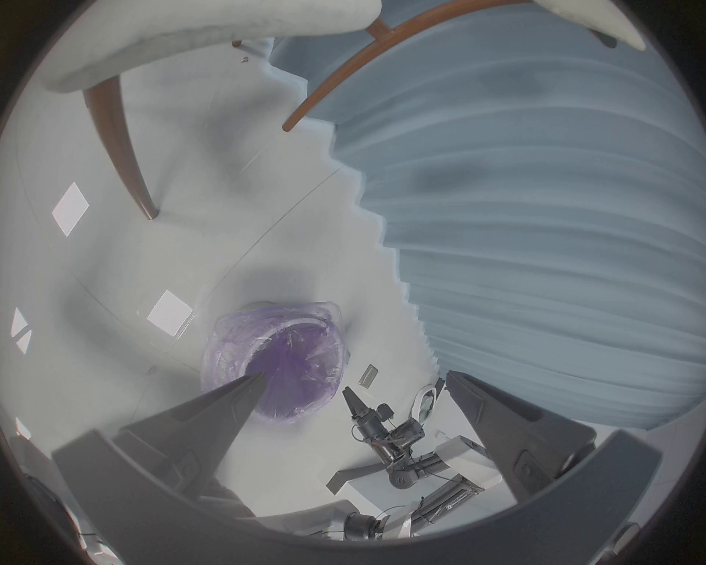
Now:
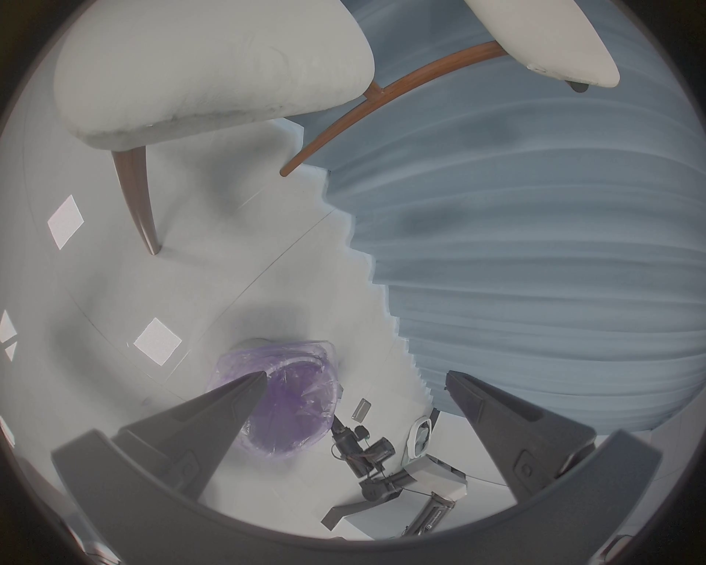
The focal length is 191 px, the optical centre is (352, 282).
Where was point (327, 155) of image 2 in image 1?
[333, 106]
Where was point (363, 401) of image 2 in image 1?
[370, 367]
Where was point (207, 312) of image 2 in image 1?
[208, 275]
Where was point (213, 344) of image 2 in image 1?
[216, 309]
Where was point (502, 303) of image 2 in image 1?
[519, 273]
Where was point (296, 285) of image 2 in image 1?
[302, 246]
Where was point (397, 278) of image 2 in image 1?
[409, 240]
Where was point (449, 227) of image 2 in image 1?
[467, 185]
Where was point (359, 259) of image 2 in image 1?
[369, 220]
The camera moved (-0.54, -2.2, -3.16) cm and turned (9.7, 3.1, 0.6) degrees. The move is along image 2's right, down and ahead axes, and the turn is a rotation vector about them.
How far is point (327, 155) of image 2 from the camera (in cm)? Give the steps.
Same point in image 1: (333, 106)
Lens distortion: too large to triangulate
Depth by eye ≈ 52.9 cm
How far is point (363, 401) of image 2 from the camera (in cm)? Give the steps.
Same point in image 1: (370, 367)
Lens distortion: too large to triangulate
Depth by eye ≈ 88.3 cm
